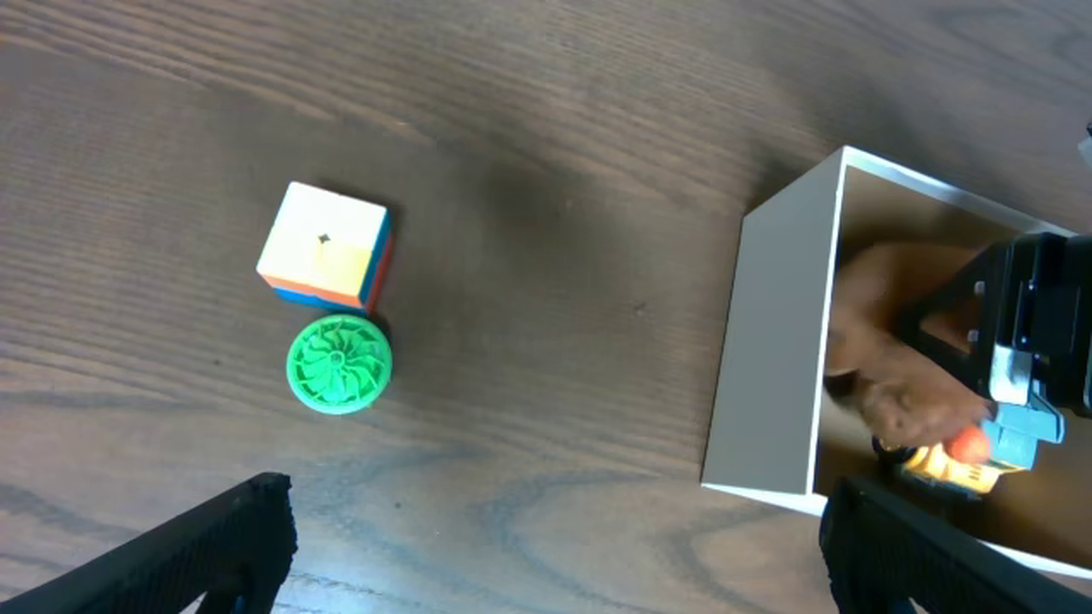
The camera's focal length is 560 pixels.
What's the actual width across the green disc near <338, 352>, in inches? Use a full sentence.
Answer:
A grasp on the green disc near <338, 352> requires a jaw opening of about 2.0 inches.
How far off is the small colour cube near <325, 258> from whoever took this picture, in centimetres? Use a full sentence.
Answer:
In camera coordinates, the small colour cube near <325, 258> has a depth of 27.1 centimetres.
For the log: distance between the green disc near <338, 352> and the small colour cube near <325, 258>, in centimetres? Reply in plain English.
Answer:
Straight-line distance, the green disc near <338, 352> to the small colour cube near <325, 258>: 4.9 centimetres.
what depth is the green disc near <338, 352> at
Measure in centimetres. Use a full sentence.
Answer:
The depth of the green disc near <338, 352> is 28.4 centimetres.
